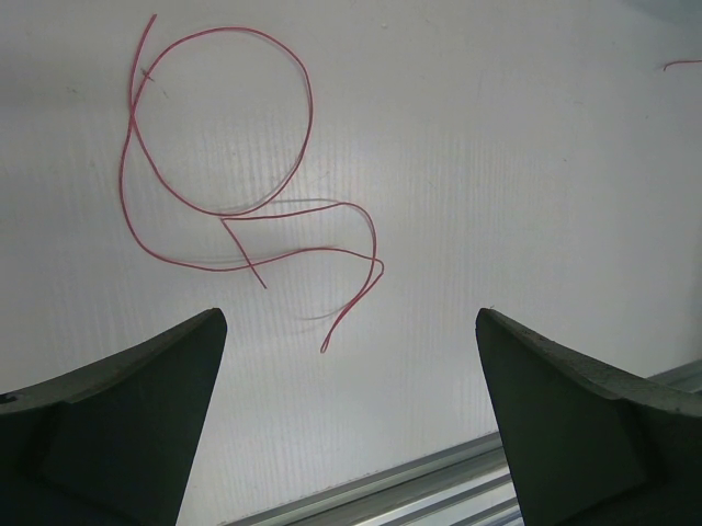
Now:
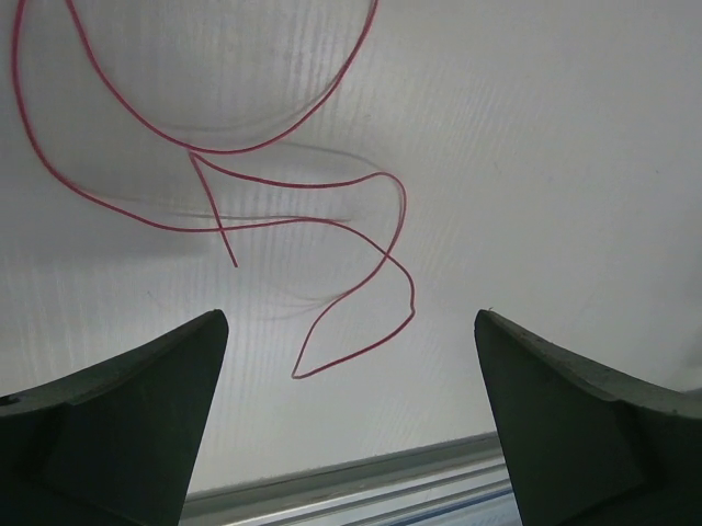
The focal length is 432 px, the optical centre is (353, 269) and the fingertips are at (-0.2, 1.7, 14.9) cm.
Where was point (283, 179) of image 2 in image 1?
[283, 223]
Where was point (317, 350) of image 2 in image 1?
[340, 353]
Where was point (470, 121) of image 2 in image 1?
[398, 158]
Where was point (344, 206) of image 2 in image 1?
[331, 235]
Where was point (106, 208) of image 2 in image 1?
[177, 266]
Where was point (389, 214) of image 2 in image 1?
[364, 234]
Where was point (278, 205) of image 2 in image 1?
[285, 242]
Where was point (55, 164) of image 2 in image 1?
[146, 244]
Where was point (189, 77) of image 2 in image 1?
[213, 174]
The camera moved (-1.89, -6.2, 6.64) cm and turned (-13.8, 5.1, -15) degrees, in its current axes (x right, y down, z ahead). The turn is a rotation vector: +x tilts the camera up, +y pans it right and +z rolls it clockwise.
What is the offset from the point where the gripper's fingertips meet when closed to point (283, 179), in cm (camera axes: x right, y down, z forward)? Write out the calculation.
Same point in image 1: (283, 223)
Lens distortion: small
Without the rotation = (283, 223) rotated by (13.8, -5.1, 15) degrees = (267, 88)
Disparity in y = 88 - 179 = -91 px
Pixels from centre = 88 - 269 = -181 px
Depth = (focal length * move down - pixels from centre * move ahead) / disparity = (432 * (-6.2) - (-181) * 6.64) / (-91) = (-2678.4 - (-1201.84)) / (-91) = -1476.56 / (-91) = 16.2 cm
Right of the camera = (x - centre x) * depth / focal length = (283 - 353) * 16.2 / 432 = -2.6 cm
Down from the camera = (y - centre y) * depth / focal length = (179 - 269) * 16.2 / 432 = -3.4 cm
Offset = (right, down, depth) - fingertips = (-2.6, -3.4, 16.2) - (-0.2, 1.7, 14.9) = (-2.4, -5.1, 1.3) cm
If I closed now, would that point be between the fingertips? no
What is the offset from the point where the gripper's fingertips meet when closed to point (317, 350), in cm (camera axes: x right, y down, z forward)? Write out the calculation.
Same point in image 1: (340, 353)
Lens distortion: small
Without the rotation = (340, 353) rotated by (13.8, -5.1, 15) degrees = (294, 238)
Disparity in y = 238 - 350 = -112 px
Pixels from centre = 238 - 269 = -31 px
Depth = (focal length * move down - pixels from centre * move ahead) / disparity = (432 * (-6.2) - (-31) * 6.64) / (-112) = (-2678.4 - (-205.84)) / (-112) = -2472.56 / (-112) = 22.1 cm
Right of the camera = (x - centre x) * depth / focal length = (317 - 353) * 22.1 / 432 = -1.8 cm
Down from the camera = (y - centre y) * depth / focal length = (350 - 269) * 22.1 / 432 = 4.1 cm
Offset = (right, down, depth) - fingertips = (-1.8, 4.1, 22.1) - (-0.2, 1.7, 14.9) = (-1.6, 2.4, 7.2) cm
If I closed now, would that point be between the fingertips? no
